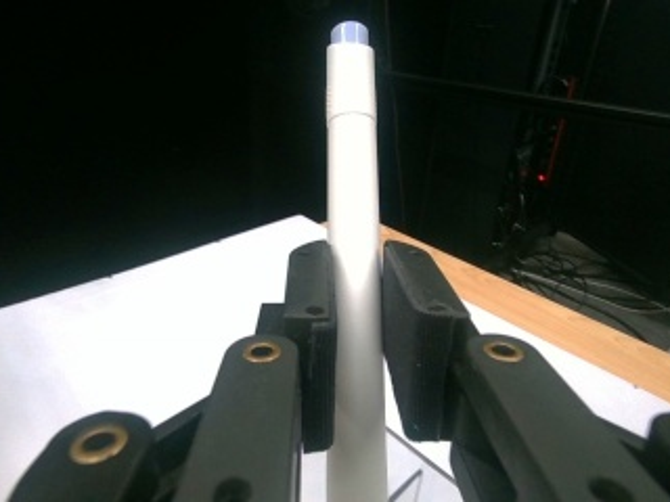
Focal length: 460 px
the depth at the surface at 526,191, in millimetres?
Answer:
1849
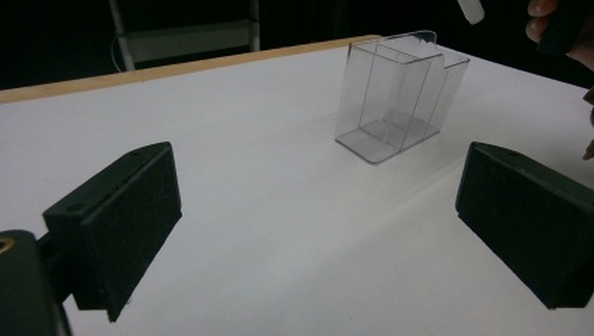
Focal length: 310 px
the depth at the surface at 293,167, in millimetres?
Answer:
298
